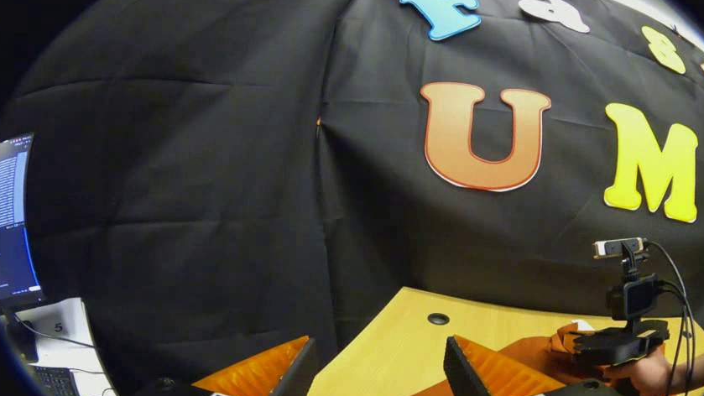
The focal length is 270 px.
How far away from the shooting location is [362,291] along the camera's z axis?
0.768m

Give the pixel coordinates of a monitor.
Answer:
(5,217)

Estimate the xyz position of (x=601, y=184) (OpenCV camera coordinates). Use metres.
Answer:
(0.573, -0.065, 0.427)

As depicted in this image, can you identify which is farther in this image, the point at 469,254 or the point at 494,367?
the point at 469,254

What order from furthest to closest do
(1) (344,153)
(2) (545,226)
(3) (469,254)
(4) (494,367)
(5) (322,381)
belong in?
(1) (344,153), (3) (469,254), (2) (545,226), (5) (322,381), (4) (494,367)

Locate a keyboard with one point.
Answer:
[54,382]

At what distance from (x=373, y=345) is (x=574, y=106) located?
2.557 ft

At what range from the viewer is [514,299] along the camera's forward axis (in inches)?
22.34

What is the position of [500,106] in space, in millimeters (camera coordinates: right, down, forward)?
(349, -271, 553)

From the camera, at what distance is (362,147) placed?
0.702 m

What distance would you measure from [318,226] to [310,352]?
605mm

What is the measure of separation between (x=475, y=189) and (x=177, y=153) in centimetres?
72.2

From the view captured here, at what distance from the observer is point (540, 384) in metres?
0.062

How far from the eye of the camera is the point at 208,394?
61 mm

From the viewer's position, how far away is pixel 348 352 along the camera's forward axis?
1.385 ft

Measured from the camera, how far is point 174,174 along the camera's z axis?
21.49 inches

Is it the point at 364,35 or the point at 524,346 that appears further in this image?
the point at 364,35

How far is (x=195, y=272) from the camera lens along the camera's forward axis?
56.8 cm

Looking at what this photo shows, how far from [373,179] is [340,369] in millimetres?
515
